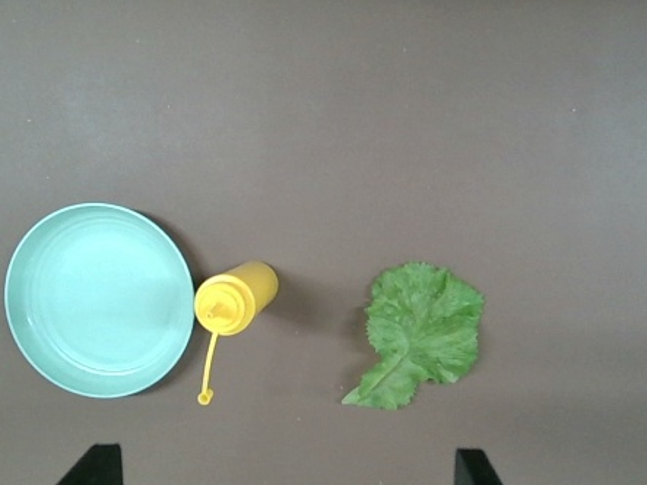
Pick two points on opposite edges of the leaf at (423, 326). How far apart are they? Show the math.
True size: about 14.2 cm
Edges: (403, 405), (438, 267)
Size in the image = sqrt((438 - 403)^2 + (405 - 267)^2) = 142 px
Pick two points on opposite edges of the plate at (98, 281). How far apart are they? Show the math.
True size: about 19.7 cm
Edges: (99, 203), (99, 396)
Size in the image = 396 - 203 = 193 px
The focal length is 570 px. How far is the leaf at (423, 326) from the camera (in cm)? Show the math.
Depth = focal length * true size / size in the image = 570 * 14.2 / 142 = 57.0 cm
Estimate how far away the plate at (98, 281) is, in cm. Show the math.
Depth = focal length * true size / size in the image = 570 * 19.7 / 193 = 58.2 cm
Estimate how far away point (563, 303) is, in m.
0.555
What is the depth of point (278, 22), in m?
0.552
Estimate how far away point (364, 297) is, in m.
0.569
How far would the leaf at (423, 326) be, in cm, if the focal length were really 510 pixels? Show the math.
Depth = focal length * true size / size in the image = 510 * 14.2 / 142 = 51.0 cm
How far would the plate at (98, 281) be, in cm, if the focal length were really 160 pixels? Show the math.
Depth = focal length * true size / size in the image = 160 * 19.7 / 193 = 16.3 cm
